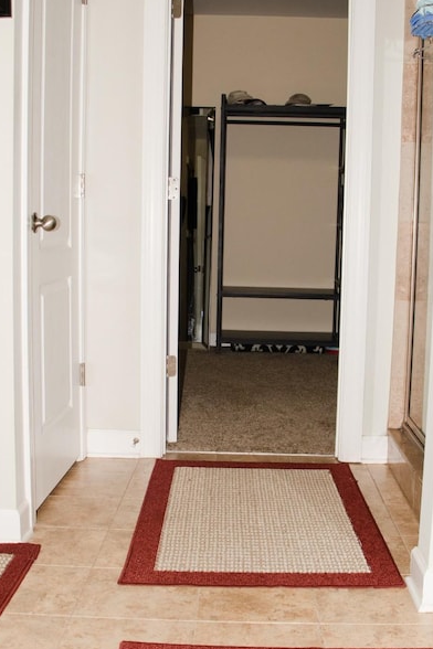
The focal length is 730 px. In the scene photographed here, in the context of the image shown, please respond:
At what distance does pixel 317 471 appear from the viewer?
294 cm

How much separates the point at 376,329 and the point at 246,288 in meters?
2.72

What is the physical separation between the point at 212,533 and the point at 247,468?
2.01 ft

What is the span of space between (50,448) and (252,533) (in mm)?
794

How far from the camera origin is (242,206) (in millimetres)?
5793

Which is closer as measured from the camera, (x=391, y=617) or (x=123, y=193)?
(x=391, y=617)

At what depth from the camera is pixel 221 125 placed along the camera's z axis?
212 inches

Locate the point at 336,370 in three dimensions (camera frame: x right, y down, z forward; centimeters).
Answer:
(82, 31, 496)

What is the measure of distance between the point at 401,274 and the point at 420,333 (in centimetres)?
32

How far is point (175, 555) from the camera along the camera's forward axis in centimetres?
223

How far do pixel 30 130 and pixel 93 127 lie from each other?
2.42ft

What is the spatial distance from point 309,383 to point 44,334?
2.33 m

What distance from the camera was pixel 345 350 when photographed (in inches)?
118

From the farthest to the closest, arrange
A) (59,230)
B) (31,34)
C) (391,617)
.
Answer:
(59,230) → (31,34) → (391,617)

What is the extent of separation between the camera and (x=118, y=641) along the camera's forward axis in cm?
179

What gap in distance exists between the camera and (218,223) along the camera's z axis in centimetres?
563

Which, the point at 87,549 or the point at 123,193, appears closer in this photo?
the point at 87,549

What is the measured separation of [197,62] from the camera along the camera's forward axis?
18.5 ft

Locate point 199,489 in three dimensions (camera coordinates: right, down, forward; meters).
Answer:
(-0.06, 0.62, 2.75)

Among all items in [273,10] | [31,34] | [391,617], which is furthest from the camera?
[273,10]

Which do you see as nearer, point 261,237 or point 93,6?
point 93,6

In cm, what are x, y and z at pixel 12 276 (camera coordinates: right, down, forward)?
(-61, -14, 220)

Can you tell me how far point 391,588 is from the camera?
2039 mm
